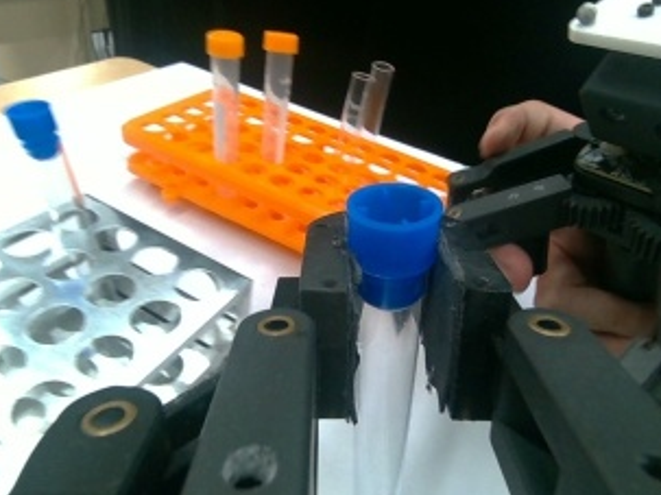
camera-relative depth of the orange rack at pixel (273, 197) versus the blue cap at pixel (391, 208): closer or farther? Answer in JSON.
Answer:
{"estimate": "farther"}
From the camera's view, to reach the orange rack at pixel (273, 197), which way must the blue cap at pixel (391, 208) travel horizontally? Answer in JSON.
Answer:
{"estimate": "left"}
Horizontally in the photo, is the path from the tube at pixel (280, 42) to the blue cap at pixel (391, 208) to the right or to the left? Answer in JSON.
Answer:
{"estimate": "right"}
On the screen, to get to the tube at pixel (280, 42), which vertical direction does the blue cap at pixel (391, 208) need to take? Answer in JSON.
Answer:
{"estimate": "up"}
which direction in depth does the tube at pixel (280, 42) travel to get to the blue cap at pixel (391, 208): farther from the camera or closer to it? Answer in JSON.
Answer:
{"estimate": "closer"}
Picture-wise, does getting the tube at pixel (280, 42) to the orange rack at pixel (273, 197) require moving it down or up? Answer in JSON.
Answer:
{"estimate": "down"}
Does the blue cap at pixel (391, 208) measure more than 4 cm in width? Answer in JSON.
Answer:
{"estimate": false}
